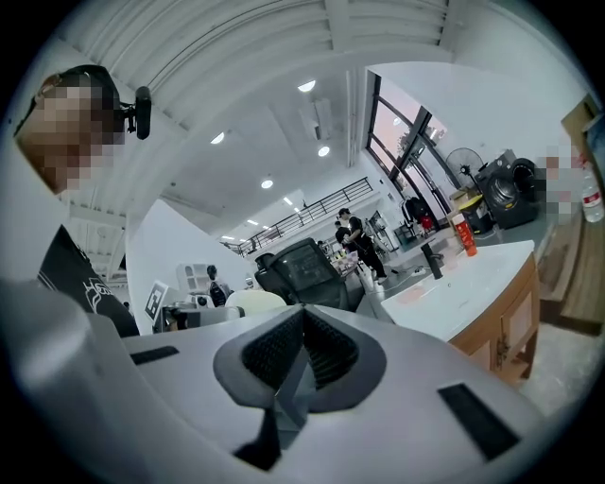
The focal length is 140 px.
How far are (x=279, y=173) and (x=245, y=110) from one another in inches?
130.53

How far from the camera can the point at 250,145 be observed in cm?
471.4

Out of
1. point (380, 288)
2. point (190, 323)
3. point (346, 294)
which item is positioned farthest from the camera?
point (380, 288)

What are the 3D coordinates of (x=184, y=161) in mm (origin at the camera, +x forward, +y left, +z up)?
(3962, 4551, 2814)

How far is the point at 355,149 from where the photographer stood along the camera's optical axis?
5.73 meters

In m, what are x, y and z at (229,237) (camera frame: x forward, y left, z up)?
(8.349, 4.921, -0.059)

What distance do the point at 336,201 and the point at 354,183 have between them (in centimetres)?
129.4

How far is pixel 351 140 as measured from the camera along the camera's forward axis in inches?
201.65

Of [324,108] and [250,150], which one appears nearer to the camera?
[324,108]

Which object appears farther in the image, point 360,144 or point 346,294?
point 360,144

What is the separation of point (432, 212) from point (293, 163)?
19.425 feet

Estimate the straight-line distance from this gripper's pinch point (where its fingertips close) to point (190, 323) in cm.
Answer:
13.9

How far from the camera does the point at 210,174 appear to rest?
507.2 cm

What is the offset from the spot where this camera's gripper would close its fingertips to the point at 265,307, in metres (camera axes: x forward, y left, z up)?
(0.060, 0.047, -0.037)

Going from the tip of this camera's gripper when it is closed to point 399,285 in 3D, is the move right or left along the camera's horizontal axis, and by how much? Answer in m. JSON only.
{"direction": "right", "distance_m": 1.400}

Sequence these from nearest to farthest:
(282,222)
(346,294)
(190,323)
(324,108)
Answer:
1. (190,323)
2. (346,294)
3. (324,108)
4. (282,222)

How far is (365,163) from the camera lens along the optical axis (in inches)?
229.47

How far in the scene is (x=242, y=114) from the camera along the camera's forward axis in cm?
349.6

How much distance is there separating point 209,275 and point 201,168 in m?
4.87

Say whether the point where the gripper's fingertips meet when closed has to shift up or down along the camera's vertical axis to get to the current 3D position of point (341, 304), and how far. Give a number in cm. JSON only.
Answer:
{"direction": "down", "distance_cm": 39.6}

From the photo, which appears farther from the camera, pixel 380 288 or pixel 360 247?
pixel 360 247

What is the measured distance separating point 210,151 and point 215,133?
78.4 centimetres

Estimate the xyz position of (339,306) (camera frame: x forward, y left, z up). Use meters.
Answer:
(0.874, -0.214, -0.461)

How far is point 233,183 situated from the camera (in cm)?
602.8

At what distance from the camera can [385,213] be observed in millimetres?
6076

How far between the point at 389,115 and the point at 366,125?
52.61 inches

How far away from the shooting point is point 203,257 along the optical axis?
3.23 meters
